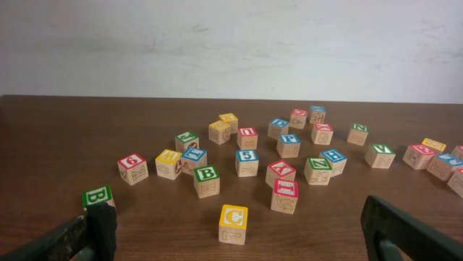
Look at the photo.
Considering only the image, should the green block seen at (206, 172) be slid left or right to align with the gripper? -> right
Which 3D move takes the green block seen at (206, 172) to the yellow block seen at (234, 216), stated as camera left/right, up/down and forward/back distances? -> right by 37 mm, down by 38 mm, back by 61 mm
